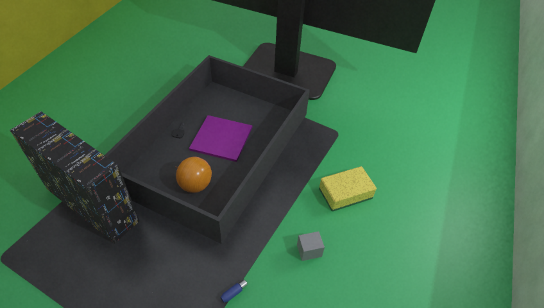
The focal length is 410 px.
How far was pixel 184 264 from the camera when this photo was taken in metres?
0.700

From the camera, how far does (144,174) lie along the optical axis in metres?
0.820

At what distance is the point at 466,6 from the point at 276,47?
2.411 feet

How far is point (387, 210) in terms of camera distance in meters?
0.792

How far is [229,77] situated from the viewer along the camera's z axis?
0.979 m

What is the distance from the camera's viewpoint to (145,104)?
3.152ft

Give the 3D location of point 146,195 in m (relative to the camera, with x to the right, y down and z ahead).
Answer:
(-0.224, 0.074, 0.733)

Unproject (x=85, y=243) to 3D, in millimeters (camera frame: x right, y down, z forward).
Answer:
(-328, 157, 719)

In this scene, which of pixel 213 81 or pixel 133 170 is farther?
pixel 213 81

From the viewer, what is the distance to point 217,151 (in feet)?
2.813

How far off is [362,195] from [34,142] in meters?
0.573

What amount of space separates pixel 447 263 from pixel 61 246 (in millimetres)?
677

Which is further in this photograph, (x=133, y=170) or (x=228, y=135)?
(x=228, y=135)

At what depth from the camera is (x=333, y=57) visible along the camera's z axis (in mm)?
1113

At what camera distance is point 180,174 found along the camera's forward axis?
0.753 meters

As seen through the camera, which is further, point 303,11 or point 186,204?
point 303,11

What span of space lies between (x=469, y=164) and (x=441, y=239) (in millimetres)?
214
